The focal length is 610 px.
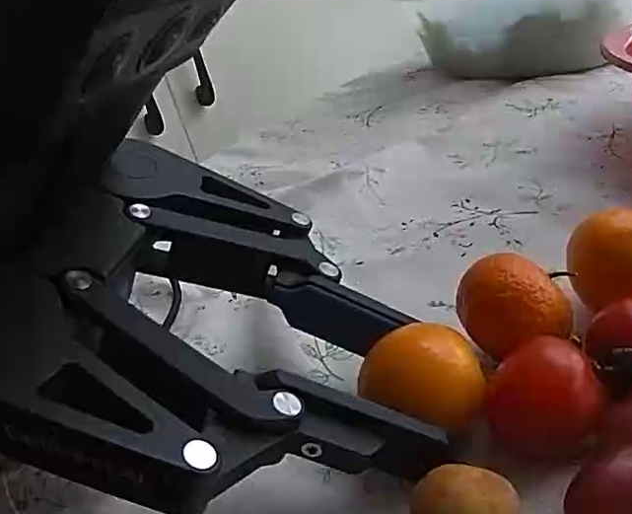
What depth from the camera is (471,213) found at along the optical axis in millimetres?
284

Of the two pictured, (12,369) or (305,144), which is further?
(305,144)

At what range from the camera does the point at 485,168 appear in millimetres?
323

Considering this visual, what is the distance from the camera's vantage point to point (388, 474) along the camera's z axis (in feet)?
0.521

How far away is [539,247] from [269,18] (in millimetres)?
486

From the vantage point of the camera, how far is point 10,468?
234 millimetres

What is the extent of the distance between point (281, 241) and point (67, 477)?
4.14 inches

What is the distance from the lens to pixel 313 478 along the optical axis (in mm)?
176

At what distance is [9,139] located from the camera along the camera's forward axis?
10.6 cm

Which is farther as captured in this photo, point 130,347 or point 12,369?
point 130,347

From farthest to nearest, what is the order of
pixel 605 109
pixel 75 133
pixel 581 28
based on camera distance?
pixel 581 28 → pixel 605 109 → pixel 75 133

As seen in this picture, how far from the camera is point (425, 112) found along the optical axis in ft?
1.406

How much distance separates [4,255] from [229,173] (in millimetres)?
317

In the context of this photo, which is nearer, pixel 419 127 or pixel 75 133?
pixel 75 133

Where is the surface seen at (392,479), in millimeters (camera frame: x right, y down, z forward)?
(21, 65, 167)

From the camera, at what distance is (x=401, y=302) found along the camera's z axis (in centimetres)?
24.2

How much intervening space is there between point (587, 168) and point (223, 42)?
1.387ft

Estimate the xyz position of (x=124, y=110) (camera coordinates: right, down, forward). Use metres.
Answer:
(-0.051, -0.040, 0.152)

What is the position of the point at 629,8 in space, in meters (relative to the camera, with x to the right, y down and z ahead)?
(0.235, -0.218, 0.420)

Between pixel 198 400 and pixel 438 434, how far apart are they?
0.064 metres

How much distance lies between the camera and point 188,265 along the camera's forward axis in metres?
0.191

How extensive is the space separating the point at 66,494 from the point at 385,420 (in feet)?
0.447

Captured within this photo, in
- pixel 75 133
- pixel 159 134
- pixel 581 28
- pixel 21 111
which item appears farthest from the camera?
pixel 159 134
